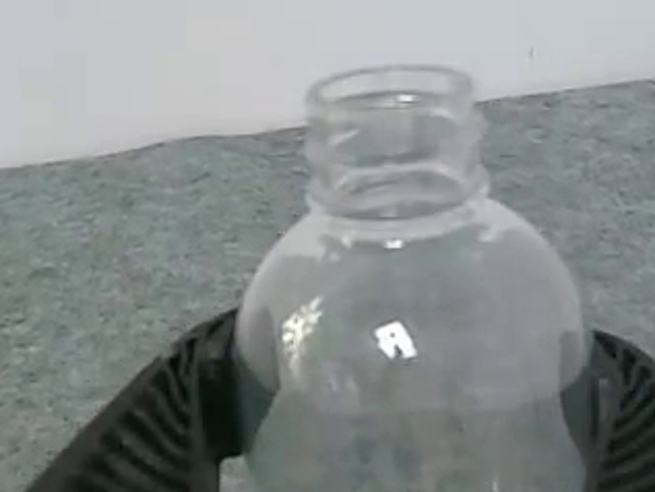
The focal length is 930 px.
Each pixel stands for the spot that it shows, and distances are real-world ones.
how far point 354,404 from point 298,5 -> Around 16.8 inches
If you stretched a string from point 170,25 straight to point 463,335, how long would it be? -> Around 16.6 inches
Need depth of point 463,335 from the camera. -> Around 4.3 inches
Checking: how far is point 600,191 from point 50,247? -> Around 10.7 inches
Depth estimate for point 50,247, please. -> Around 17.6 inches
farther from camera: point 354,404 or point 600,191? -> Point 600,191
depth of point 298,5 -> Around 20.1 inches
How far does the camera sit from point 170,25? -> Around 19.7 inches
